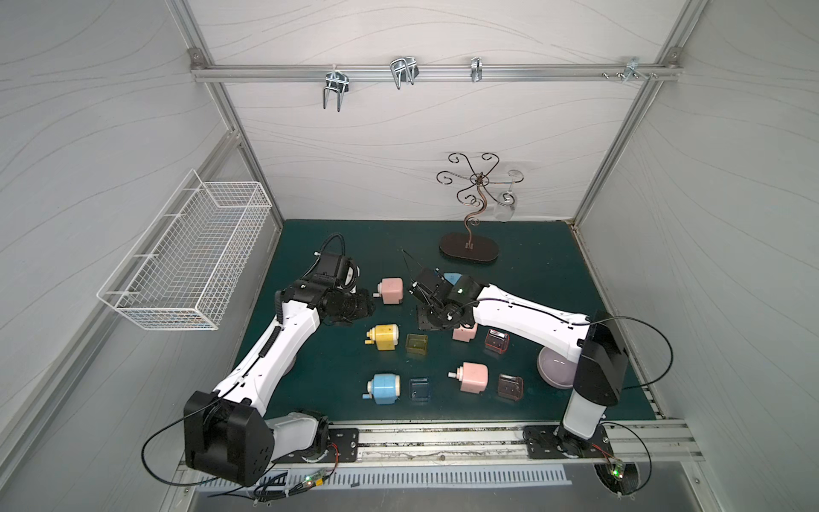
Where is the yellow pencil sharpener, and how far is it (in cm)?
(385, 337), 85.6 cm
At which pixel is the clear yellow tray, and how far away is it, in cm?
(417, 344), 91.6 cm
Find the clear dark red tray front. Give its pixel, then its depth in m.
(510, 387), 0.834 m
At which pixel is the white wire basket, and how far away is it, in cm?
(217, 229), 77.9 cm
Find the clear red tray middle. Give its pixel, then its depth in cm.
(495, 341), 91.6 cm
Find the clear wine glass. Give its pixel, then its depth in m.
(503, 210), 1.028 m
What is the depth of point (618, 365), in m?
0.49
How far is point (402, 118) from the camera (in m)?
0.94
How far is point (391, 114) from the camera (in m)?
0.93
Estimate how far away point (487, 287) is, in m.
0.57
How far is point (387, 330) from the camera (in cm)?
85.6
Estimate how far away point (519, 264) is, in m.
1.12
